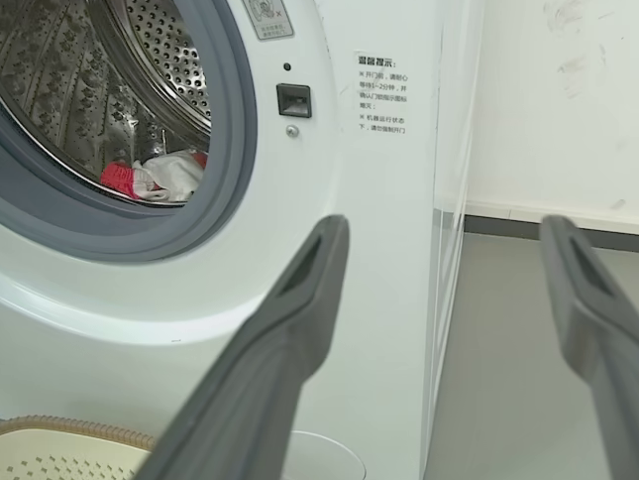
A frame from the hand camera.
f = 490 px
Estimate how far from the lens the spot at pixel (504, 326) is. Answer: about 797 millimeters
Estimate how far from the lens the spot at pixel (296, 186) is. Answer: about 378 millimeters
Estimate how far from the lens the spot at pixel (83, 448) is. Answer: about 569 millimeters
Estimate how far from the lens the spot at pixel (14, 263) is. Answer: about 549 millimeters
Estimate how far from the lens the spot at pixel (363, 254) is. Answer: about 370 millimeters
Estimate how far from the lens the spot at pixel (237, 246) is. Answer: about 437 millimeters
